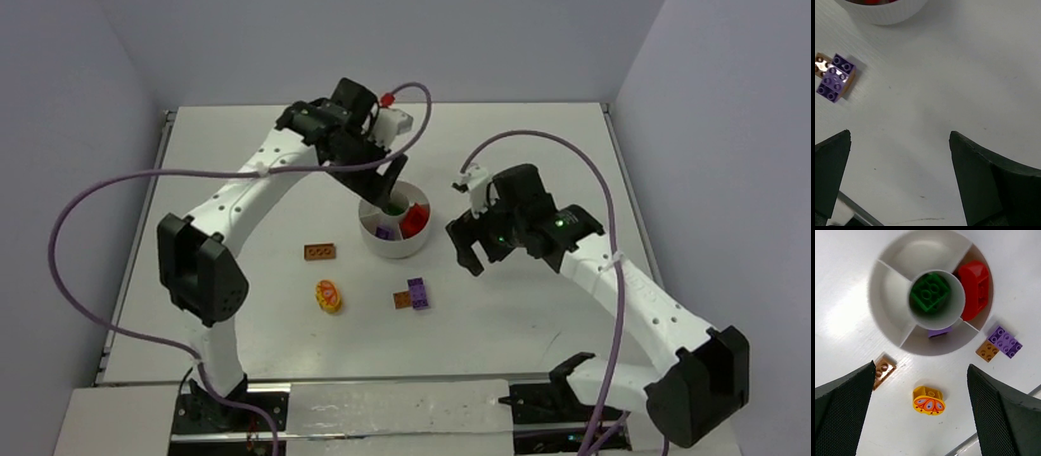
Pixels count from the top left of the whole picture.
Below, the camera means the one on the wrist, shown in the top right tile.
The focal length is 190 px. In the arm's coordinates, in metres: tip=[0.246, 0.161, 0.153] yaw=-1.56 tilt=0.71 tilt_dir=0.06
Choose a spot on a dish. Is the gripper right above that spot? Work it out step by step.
Dish: at (888, 12)
Going straight down, the gripper lands at: (907, 108)
Error right in the image: about -0.017 m
Error up in the image: about 0.115 m
Image right, in the arm's axes = (cos(yaw), sin(yaw)) = (cos(-1.56), sin(-1.56)) = (0.011, -1.000)
Image up, in the arm's axes = (-sin(yaw), cos(yaw)) = (1.000, 0.011)
Move = error right * image right + error up * image up = -0.017 * (0.011, -1.000) + 0.115 * (1.000, 0.011) = (0.115, 0.018) m
New position = tip + move = (0.246, 0.161) + (0.115, 0.018) = (0.361, 0.179) m
Length of the move = sqrt(0.115^2 + 0.018^2) = 0.116 m
Lined up (within 0.02 m)? 0.116 >= 0.02, so no
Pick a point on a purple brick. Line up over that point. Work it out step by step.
Purple brick: at (834, 77)
Going straight down, the gripper lands at: (907, 108)
Error right in the image: about -0.100 m
Error up in the image: about 0.049 m
Image right, in the arm's axes = (cos(yaw), sin(yaw)) = (cos(-1.56), sin(-1.56)) = (0.011, -1.000)
Image up, in the arm's axes = (-sin(yaw), cos(yaw)) = (1.000, 0.011)
Move = error right * image right + error up * image up = -0.100 * (0.011, -1.000) + 0.049 * (1.000, 0.011) = (0.048, 0.101) m
New position = tip + move = (0.246, 0.161) + (0.048, 0.101) = (0.294, 0.262) m
Length of the move = sqrt(0.048^2 + 0.101^2) = 0.112 m
Lined up already (within 0.02 m)? 0.112 >= 0.02, so no
